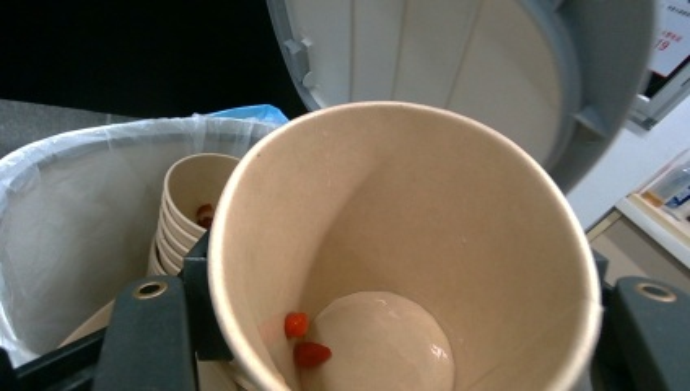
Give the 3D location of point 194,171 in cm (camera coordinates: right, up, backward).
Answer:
(-10.1, 1.7, -23.8)

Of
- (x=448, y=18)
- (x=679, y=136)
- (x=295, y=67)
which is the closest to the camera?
(x=448, y=18)

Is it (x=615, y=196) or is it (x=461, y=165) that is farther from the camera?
(x=615, y=196)

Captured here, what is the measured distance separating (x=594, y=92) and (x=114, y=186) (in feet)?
0.797

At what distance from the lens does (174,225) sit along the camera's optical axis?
0.667 feet

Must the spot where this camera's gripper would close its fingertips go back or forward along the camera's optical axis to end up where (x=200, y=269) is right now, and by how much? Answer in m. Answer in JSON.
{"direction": "back", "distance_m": 0.038}

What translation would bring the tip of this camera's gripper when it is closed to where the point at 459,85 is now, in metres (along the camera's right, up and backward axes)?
(0.041, 0.056, -0.039)

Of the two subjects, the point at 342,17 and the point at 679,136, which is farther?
the point at 679,136

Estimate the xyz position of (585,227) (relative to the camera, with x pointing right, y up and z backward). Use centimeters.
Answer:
(86.1, -11.0, -124.8)

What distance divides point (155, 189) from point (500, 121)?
216 mm

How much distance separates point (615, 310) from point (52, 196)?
9.04 inches

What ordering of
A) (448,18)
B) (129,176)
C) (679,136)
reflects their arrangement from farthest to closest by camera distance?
(679,136)
(129,176)
(448,18)

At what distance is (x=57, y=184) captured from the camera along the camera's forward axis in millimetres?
178

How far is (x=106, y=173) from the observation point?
0.665 feet

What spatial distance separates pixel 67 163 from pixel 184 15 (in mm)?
563

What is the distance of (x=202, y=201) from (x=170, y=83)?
551 millimetres

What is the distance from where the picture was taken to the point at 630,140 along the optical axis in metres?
1.140

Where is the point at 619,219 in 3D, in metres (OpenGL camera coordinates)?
(0.928, -0.076, -1.177)

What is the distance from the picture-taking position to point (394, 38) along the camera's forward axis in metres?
0.170

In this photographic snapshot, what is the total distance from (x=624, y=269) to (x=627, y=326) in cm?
143.5

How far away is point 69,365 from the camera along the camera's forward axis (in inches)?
2.47

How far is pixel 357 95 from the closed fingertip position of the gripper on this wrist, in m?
0.129

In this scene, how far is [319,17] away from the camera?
0.204 metres

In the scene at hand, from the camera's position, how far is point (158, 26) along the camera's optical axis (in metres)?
0.624

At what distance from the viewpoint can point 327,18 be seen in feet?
0.656

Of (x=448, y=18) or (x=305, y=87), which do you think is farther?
(x=305, y=87)

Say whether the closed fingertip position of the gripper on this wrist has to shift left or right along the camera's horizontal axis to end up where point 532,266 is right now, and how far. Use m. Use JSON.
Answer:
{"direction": "right", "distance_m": 0.036}
